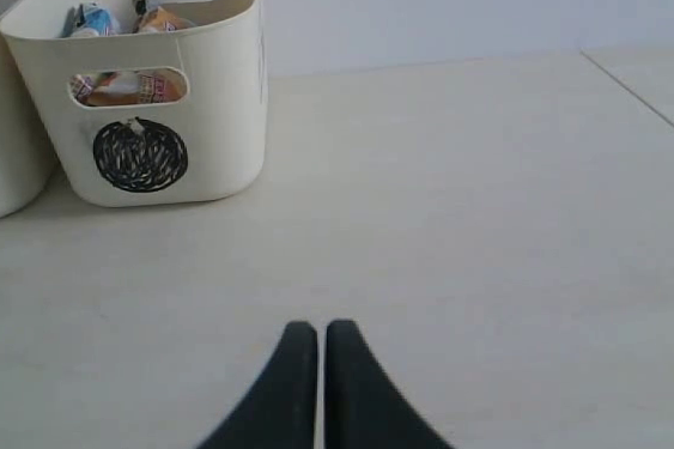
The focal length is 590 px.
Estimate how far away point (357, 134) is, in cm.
55.1
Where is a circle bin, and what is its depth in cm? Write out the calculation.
Pixel: (193, 147)
Opposite edges: (28, 86), (263, 69)
Span in pixels = sqrt((263 - 28)**2 + (86 - 69)**2) = 236 px
Real span ~ 16.5 cm
Depth = focal length * real span / span in pixels = 590 * 16.5 / 236 = 41.2 cm
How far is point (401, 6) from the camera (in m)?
0.639
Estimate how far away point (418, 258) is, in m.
0.404
